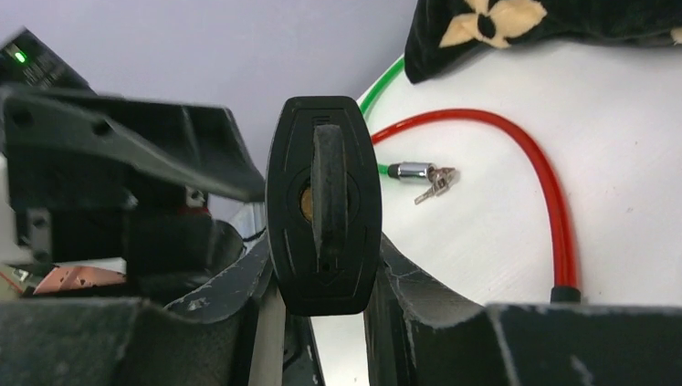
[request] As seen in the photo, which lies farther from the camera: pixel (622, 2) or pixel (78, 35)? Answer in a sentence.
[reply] Depth comparison of pixel (622, 2) and pixel (78, 35): the farther is pixel (78, 35).
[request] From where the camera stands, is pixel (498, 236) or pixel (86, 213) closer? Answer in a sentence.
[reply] When pixel (498, 236) and pixel (86, 213) are compared by distance to the camera, the closer is pixel (86, 213).
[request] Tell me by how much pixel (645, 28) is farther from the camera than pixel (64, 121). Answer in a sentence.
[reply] The difference in camera distance, pixel (645, 28) minus pixel (64, 121), is 124 millimetres.
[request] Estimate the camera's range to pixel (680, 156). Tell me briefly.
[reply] The camera sees pixel (680, 156) at a depth of 269 millimetres.
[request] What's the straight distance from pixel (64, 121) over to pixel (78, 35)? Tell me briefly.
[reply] The Euclidean distance from pixel (64, 121) to pixel (78, 35) measures 526 millimetres.
